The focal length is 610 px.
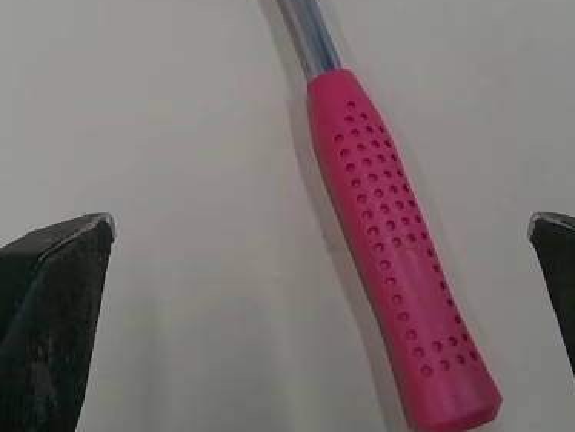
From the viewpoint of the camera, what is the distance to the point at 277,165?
17.7 cm

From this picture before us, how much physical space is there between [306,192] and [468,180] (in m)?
0.054

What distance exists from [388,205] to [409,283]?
0.84 inches

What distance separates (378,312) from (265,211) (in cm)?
4.1

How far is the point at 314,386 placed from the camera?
0.158 metres

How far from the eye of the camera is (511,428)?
16.8 centimetres

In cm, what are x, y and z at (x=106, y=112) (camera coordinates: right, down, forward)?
(-5.1, -2.9, 16.9)

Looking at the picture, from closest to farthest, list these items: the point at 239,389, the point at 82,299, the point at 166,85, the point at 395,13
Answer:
the point at 82,299, the point at 239,389, the point at 166,85, the point at 395,13

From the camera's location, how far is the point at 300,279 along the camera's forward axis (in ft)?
0.548

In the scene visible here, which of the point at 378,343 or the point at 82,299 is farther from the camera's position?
the point at 378,343

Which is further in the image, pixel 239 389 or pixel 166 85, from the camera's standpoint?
pixel 166 85

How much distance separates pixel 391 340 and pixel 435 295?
0.016 m

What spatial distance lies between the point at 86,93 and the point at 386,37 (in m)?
0.101

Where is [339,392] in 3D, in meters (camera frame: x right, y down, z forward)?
(0.013, 0.045, 0.160)

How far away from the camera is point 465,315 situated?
0.177 metres

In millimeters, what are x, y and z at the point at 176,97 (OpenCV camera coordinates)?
(-33, -35, 177)

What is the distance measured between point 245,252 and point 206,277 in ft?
0.041

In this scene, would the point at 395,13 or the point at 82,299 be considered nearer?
the point at 82,299

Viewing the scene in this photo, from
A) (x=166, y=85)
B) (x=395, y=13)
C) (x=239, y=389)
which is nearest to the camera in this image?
(x=239, y=389)

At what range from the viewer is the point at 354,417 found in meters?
0.158

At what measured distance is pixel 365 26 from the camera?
0.673ft

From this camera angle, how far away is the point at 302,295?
16.6cm

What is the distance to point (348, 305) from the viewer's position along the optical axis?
0.552 feet
